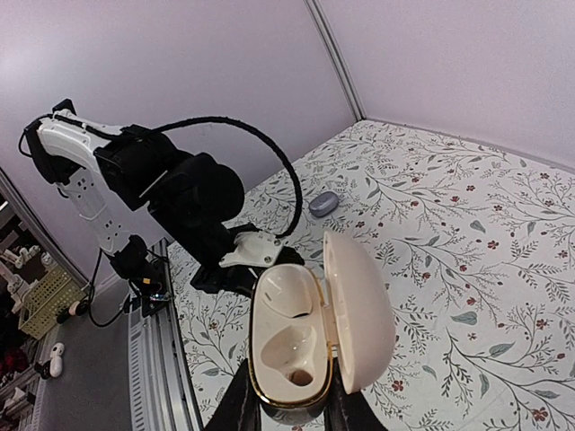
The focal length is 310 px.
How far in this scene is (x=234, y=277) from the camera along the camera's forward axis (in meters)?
0.360

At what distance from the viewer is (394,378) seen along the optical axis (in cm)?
29.7

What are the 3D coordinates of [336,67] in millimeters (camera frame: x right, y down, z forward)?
(151, -459, 881)

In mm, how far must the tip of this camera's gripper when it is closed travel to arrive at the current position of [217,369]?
380

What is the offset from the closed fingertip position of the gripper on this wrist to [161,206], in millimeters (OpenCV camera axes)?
(-143, -61, 228)

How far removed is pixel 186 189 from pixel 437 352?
0.323m

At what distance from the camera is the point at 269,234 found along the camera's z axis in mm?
358

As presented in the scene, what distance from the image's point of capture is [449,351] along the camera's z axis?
29.0cm

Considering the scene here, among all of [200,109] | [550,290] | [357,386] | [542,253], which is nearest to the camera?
[357,386]

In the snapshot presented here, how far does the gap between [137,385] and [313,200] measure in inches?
19.41

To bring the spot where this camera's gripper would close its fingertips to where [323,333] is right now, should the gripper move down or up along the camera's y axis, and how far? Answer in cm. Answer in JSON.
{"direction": "up", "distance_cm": 2.0}

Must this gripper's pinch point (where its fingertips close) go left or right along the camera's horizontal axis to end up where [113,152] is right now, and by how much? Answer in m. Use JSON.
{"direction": "left", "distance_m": 0.198}

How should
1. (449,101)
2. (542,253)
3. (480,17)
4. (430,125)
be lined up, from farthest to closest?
(430,125)
(449,101)
(480,17)
(542,253)

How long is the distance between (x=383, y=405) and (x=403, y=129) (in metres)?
0.668

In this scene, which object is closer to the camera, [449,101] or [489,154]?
[489,154]

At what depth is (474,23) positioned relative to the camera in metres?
0.416

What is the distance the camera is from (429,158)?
0.599 m

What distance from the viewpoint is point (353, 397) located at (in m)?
0.067

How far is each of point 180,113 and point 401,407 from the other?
799 mm

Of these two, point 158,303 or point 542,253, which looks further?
point 158,303

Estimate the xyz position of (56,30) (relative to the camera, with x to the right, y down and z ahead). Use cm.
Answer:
(-59.8, -47.1, 53.0)

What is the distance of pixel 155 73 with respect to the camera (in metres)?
0.693

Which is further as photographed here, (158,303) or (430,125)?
(430,125)

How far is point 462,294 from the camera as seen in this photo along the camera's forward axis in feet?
1.109

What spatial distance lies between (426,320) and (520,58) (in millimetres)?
464

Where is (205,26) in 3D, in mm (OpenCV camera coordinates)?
(-223, -503, 695)

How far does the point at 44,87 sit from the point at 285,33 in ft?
2.264
